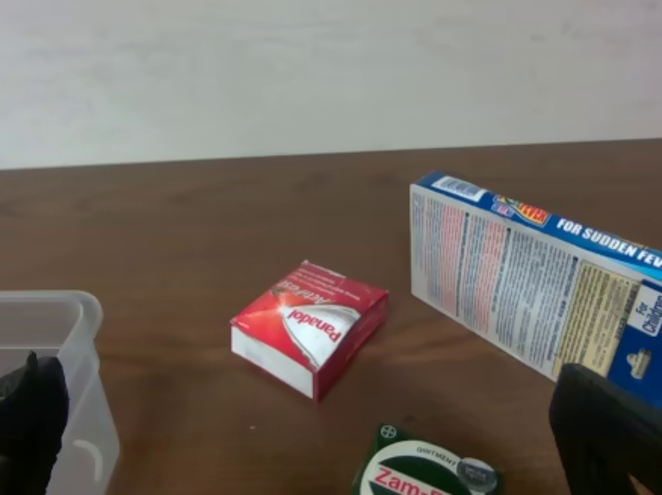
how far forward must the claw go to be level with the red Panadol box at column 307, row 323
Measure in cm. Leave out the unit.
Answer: 17.7
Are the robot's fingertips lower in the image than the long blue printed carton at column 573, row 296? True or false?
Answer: True
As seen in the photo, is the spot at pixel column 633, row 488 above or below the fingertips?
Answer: Below
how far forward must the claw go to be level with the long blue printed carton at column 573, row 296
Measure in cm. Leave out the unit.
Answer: 15.0
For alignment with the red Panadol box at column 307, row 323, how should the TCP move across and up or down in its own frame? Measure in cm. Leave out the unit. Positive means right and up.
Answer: (-0.2, -11.2)
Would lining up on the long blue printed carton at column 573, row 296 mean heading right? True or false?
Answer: True
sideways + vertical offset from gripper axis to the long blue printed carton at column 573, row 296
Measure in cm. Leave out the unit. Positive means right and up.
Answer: (14.1, -7.4)
